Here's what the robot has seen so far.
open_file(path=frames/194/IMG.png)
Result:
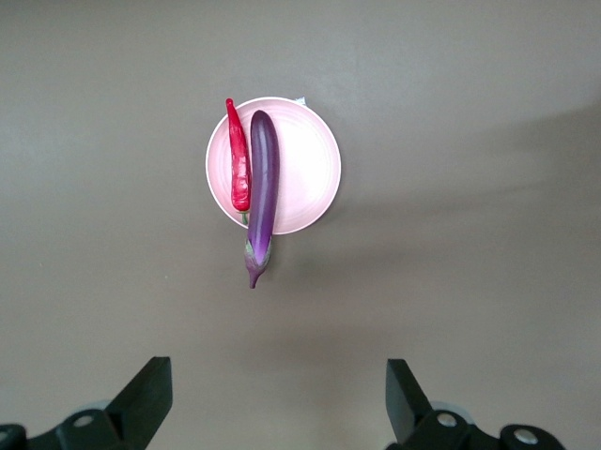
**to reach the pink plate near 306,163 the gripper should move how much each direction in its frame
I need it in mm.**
right by 14 mm / up by 126 mm / forward by 385 mm

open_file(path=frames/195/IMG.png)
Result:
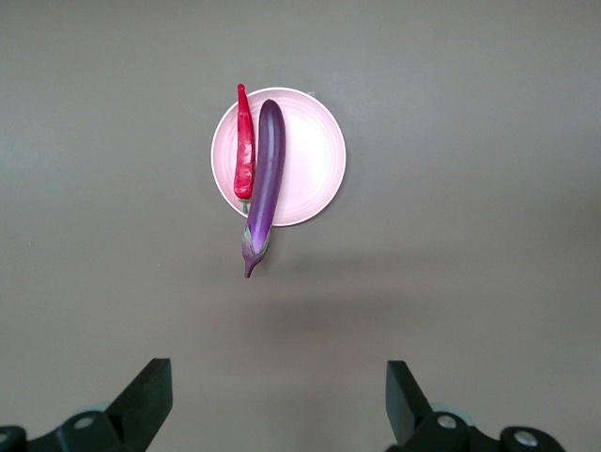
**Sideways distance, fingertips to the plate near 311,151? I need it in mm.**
right by 21 mm

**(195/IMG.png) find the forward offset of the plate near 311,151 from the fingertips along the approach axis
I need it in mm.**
390 mm

